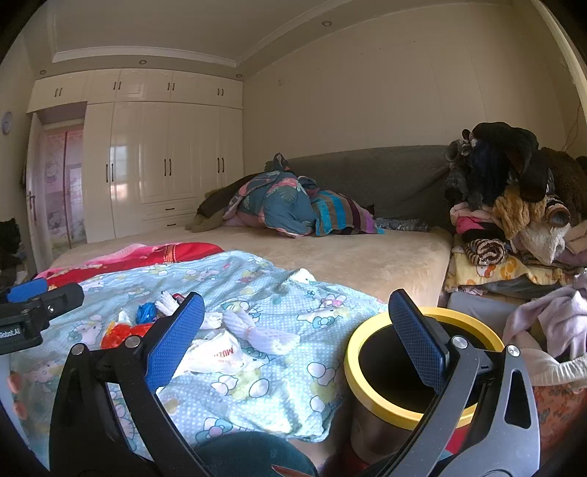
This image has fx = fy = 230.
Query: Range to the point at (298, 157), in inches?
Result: In camera coordinates, the point at (298, 157) has a depth of 99.0in.
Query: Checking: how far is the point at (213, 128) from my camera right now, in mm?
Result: The depth of the point at (213, 128) is 2896mm.
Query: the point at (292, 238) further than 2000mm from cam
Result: Nope.
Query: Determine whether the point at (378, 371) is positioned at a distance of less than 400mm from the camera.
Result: Yep.
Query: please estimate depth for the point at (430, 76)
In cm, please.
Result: From where the picture was taken, the point at (430, 76) is about 130.2cm away.
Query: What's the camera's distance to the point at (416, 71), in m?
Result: The estimated depth of the point at (416, 71) from the camera is 1.378m.
